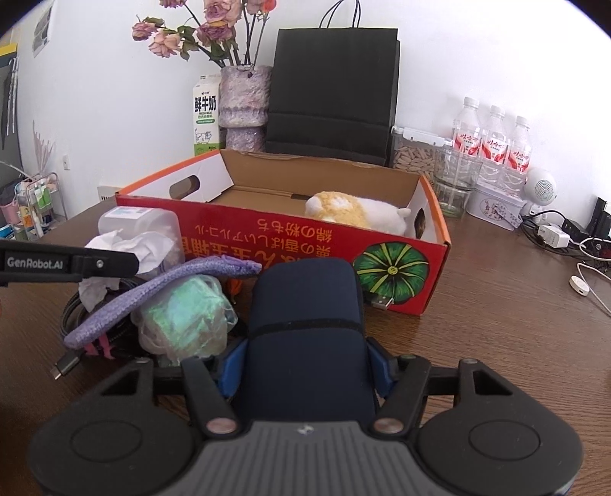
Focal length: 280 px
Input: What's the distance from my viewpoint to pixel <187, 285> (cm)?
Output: The camera sees pixel <187, 285> at a depth of 16 cm.
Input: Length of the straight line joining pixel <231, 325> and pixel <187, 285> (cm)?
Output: Taking depth into account, pixel <231, 325> and pixel <187, 285> are 4 cm apart.
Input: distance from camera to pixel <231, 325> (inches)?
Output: The depth of pixel <231, 325> is 7 in.
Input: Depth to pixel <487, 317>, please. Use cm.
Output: Relative to the camera, pixel <487, 317> sits at a depth of 23 cm.
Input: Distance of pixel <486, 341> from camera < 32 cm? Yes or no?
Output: Yes
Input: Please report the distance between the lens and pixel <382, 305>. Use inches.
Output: The z-distance from the camera to pixel <382, 305> is 9 in.
